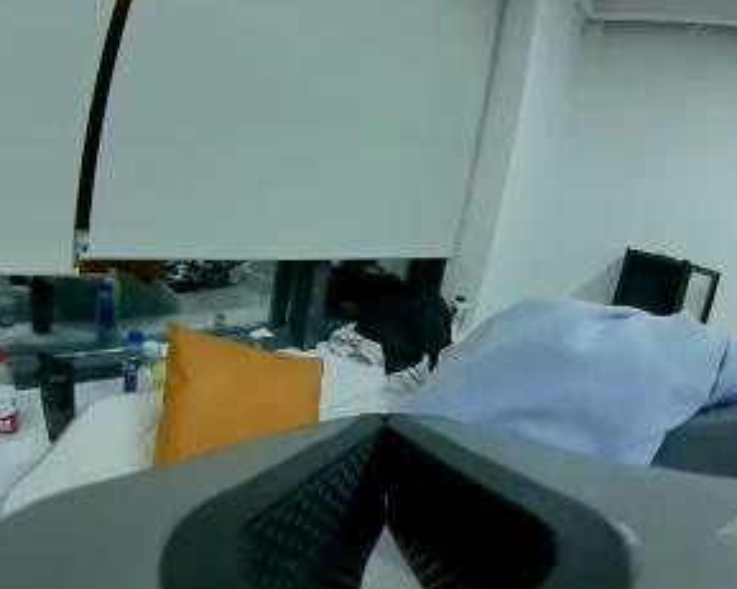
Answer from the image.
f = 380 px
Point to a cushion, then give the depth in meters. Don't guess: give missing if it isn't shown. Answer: <233, 386>, 0.8 m
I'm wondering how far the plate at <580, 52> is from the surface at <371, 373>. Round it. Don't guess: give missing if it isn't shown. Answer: missing
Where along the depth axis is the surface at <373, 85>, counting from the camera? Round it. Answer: 1.2 m.
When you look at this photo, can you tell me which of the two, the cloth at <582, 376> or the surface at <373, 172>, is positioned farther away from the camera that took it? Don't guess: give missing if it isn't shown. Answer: The surface at <373, 172>.
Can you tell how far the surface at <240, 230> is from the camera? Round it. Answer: 1.1 m.
